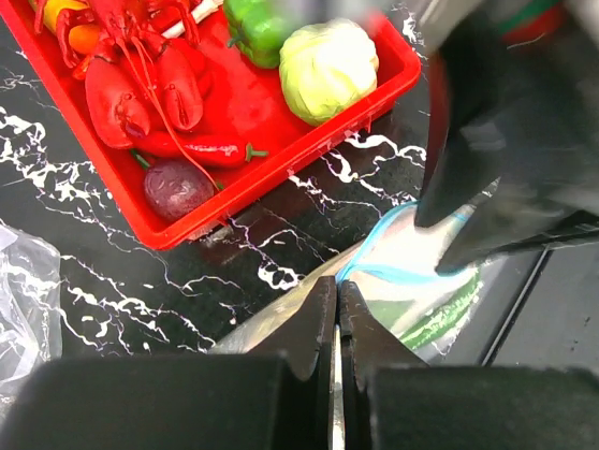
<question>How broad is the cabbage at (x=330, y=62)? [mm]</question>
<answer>About 92 mm, judging by the image.</answer>
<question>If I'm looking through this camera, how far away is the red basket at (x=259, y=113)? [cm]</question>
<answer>44.8 cm.</answer>
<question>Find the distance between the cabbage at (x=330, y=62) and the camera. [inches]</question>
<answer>It's roughly 14.1 in from the lens.</answer>
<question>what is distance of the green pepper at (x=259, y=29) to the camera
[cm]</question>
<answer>I'd say 39.0 cm.</answer>
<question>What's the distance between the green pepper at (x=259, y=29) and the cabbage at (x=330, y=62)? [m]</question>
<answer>My estimate is 0.087 m.</answer>
